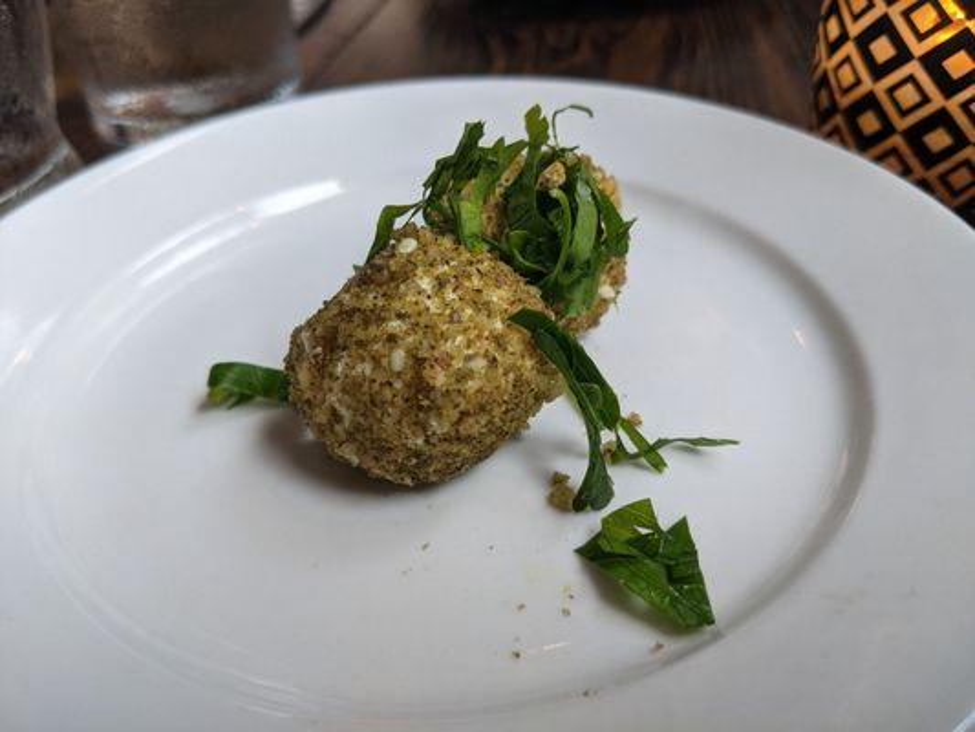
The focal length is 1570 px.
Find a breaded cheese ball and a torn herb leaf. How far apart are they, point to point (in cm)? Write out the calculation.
Breaded cheese ball: at (421, 361), depth ≈ 24.3 cm
Torn herb leaf: at (597, 410), depth ≈ 25.5 cm
Difference in the image plane ≈ 2.9 cm
Depth difference = 25.5 - 24.3 = 1.2 cm
Total distance = √(difference in the image plane² + depth difference²) = √(2.9² + 1.2²) = 3.1 cm
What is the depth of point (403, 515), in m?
0.255
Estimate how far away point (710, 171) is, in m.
0.323
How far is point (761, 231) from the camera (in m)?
0.310
